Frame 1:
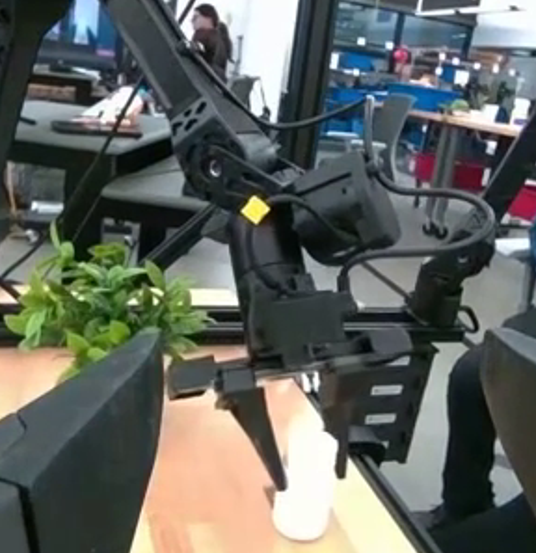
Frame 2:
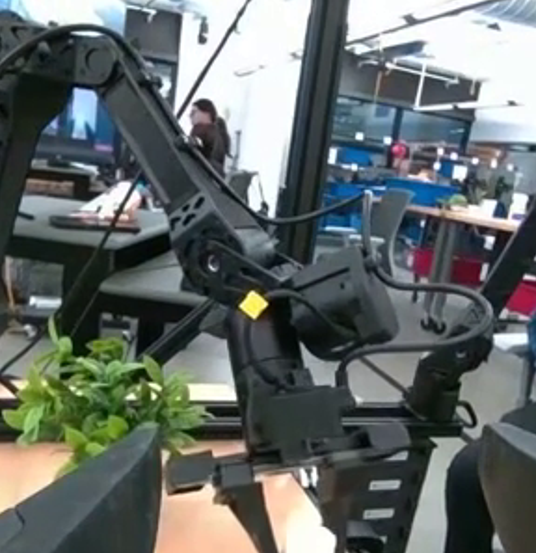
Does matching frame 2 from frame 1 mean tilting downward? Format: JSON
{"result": "no"}
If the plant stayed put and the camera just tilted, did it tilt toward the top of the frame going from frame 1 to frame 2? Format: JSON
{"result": "yes"}
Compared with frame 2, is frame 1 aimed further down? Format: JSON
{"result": "yes"}
